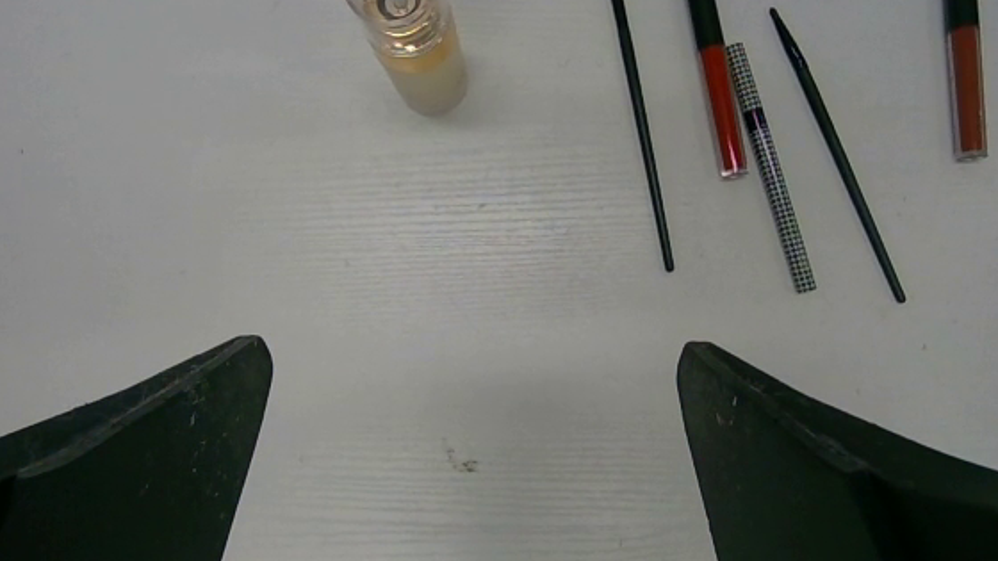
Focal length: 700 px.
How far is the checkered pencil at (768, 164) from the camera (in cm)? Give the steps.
Physical size ~ 12.8 cm
Opposite edges: (732, 44), (806, 290)
Size in the image = sqrt((806 - 732)**2 + (290 - 44)**2) = 257 px
Distance from the camera = focal length * physical size / size in the image = 700 * 12.8 / 257 = 34.9 cm
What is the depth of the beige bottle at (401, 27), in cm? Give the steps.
Physical size ~ 3.2 cm
Opposite edges: (372, 43), (447, 3)
Size in the image = sqrt((447 - 372)**2 + (43 - 3)**2) = 85 px
Distance from the camera = focal length * physical size / size in the image = 700 * 3.2 / 85 = 26.4 cm
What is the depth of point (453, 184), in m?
0.35
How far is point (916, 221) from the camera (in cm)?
34.4
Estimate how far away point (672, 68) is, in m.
0.35
